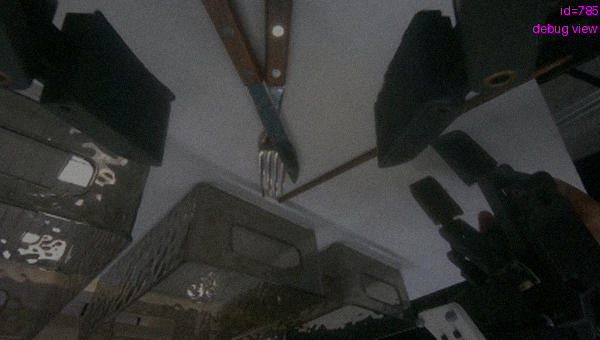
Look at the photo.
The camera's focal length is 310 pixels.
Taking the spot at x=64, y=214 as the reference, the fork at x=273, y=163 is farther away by 4 inches.
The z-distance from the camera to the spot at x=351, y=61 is 8 inches.
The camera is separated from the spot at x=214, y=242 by 10 inches.
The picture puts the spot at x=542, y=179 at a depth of 7 inches.
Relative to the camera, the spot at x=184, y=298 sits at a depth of 18 inches.
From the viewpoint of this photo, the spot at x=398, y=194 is 13 inches away.
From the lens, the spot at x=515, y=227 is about 7 inches away.
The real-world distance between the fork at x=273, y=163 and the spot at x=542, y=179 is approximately 7 inches.
